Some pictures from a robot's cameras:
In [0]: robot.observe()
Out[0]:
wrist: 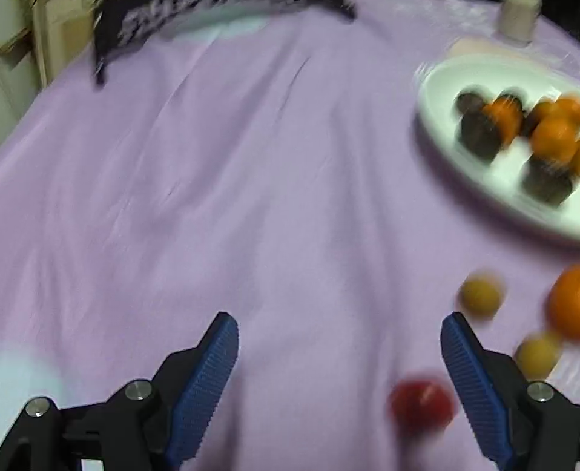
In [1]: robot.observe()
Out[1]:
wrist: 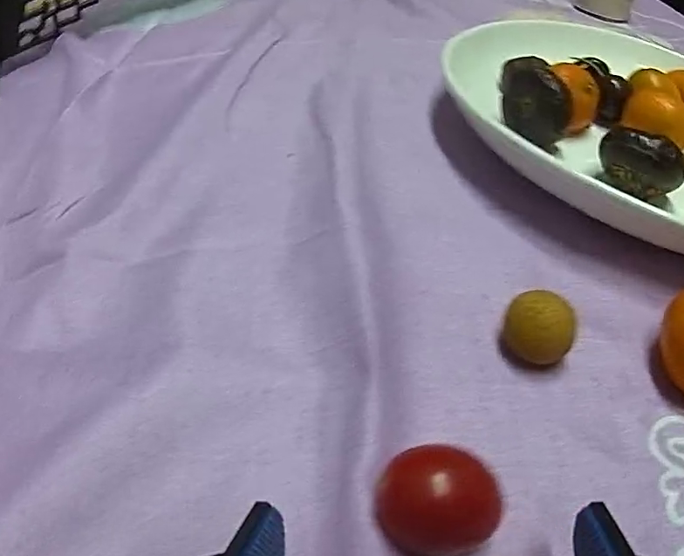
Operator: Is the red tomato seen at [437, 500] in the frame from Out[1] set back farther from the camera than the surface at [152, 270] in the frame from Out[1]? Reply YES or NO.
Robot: NO
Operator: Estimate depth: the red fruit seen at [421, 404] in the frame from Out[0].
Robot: 14.3 cm
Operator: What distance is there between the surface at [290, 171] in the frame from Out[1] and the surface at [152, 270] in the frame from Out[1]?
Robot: 8.1 cm
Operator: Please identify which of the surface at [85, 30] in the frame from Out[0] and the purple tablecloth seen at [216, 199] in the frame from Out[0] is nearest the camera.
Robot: the purple tablecloth seen at [216, 199] in the frame from Out[0]
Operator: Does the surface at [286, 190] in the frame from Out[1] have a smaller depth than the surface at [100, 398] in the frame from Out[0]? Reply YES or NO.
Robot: NO
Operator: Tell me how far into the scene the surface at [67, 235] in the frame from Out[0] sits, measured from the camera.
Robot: 24.3 cm
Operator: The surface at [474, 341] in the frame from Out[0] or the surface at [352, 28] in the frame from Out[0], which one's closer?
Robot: the surface at [474, 341] in the frame from Out[0]
